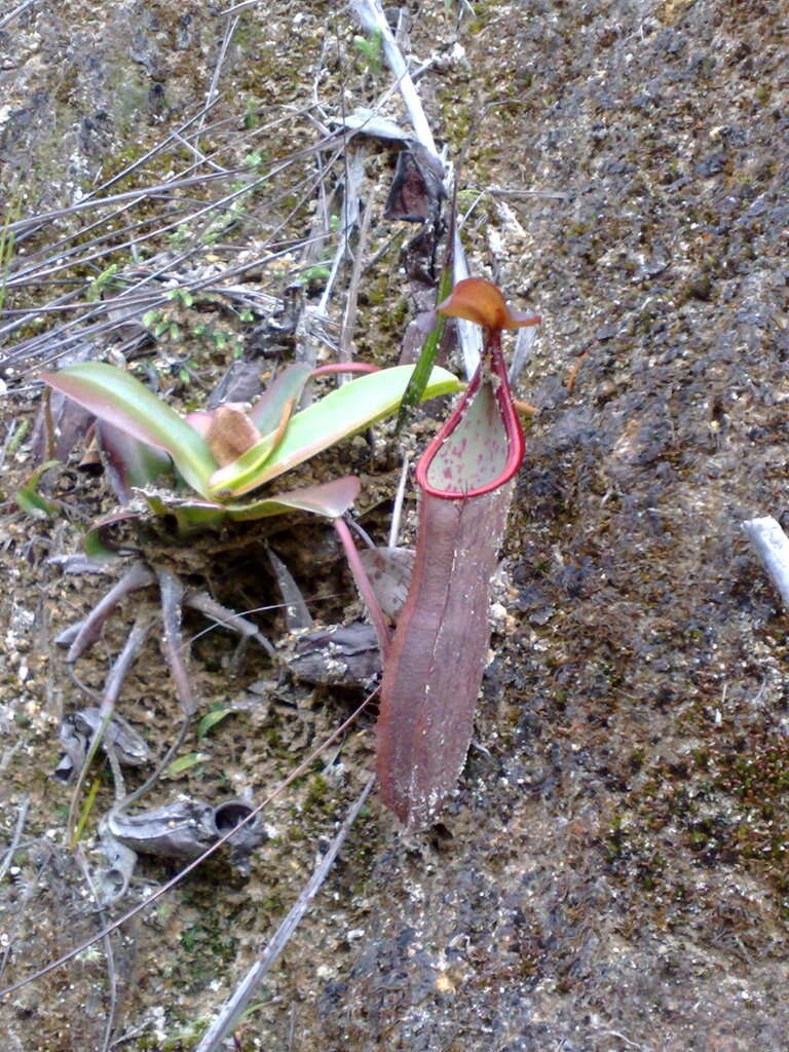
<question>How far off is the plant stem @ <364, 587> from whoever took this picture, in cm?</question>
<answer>38.2</answer>
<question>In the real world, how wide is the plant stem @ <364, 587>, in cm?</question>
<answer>0.4</answer>
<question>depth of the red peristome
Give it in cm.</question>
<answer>35.4</answer>
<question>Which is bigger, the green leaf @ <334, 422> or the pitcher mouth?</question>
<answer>green leaf</answer>
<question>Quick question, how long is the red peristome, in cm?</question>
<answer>4.3</answer>
